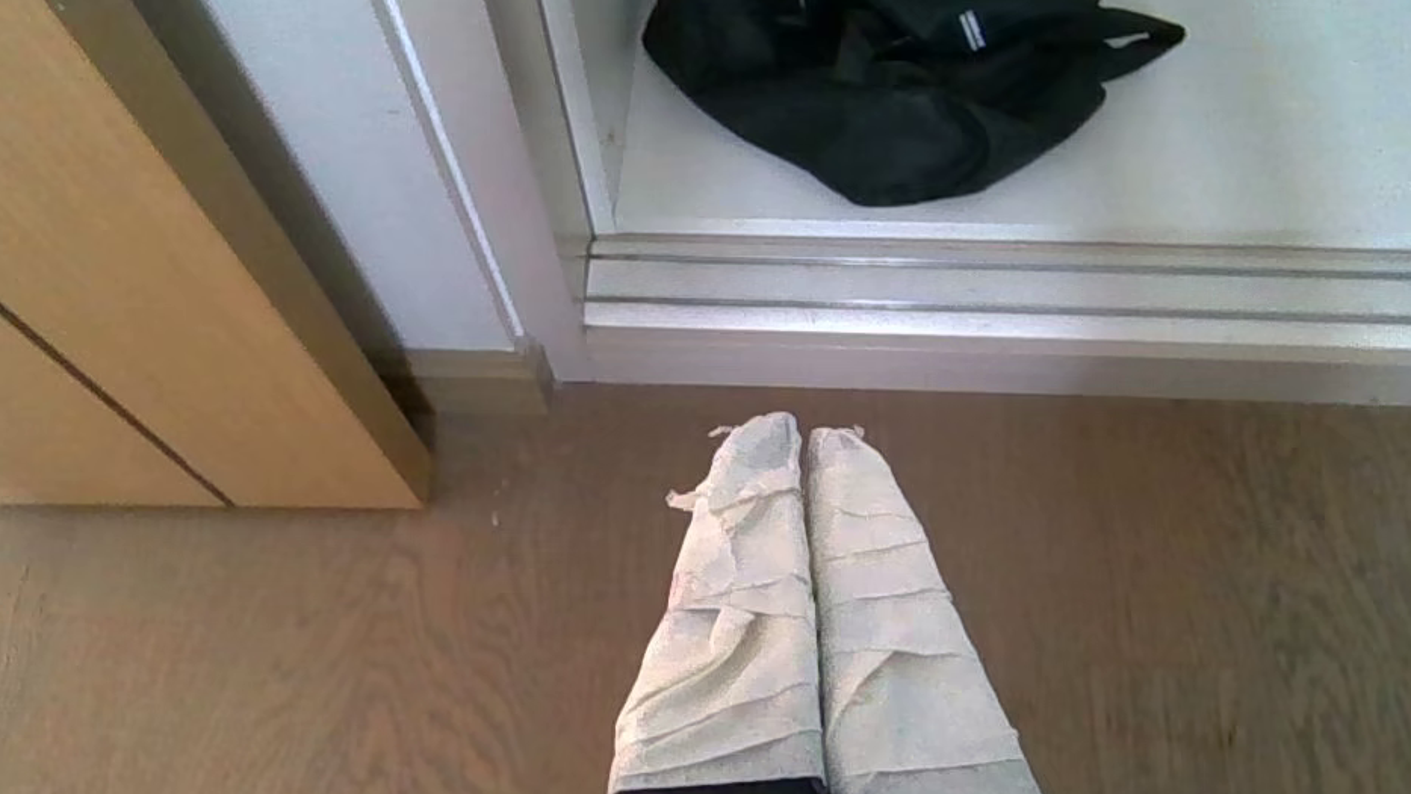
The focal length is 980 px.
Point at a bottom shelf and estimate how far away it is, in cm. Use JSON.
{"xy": [1316, 121], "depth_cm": 80.8}
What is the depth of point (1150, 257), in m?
0.77
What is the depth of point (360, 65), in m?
0.51
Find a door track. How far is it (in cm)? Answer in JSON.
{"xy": [1059, 280], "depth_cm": 76.3}
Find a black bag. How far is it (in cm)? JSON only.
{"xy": [893, 67], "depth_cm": 72.9}
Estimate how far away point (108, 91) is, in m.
0.38
